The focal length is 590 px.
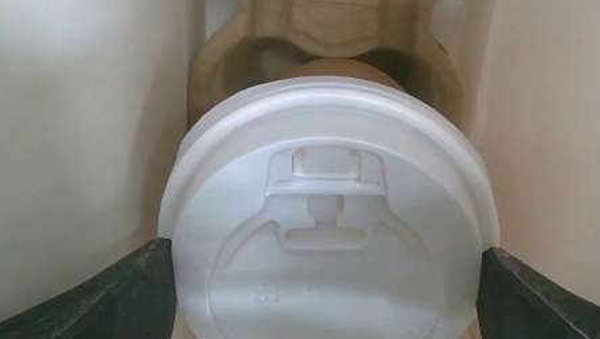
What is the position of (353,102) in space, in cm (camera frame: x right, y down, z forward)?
(1.2, -1.5, 12.8)

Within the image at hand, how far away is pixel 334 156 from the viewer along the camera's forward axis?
12.8 centimetres

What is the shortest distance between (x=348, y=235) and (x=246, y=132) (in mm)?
32

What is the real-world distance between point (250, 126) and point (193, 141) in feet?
0.046

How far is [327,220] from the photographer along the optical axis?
0.434ft

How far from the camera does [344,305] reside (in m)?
0.140

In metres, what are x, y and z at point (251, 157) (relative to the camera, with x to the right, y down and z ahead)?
(-0.010, -0.002, 0.126)

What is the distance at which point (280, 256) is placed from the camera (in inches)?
5.36

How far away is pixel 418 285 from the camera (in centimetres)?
13.6

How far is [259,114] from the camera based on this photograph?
0.429 feet

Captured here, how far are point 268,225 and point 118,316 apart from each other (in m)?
0.040

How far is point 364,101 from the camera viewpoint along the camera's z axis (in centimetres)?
12.8

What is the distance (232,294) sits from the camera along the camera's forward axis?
140 mm

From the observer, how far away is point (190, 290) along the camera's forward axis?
141mm

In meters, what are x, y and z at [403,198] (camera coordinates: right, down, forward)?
(0.023, 0.006, 0.128)
